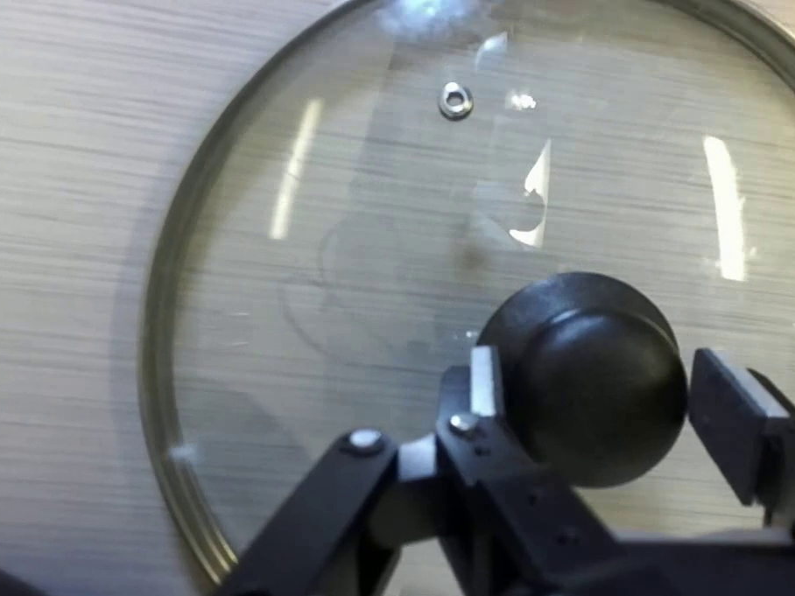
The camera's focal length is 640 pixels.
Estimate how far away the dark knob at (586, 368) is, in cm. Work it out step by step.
True span ≈ 5.9 cm
Endpoints: (551, 276), (630, 481)
Apparent span = √((630 - 551)² + (481 - 276)²) = 220 px
Depth = focal length × true span / apparent span = 640 × 5.9 / 220 = 17.2 cm
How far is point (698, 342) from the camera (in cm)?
21.3
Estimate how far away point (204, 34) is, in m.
0.185
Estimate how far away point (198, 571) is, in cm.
20.3
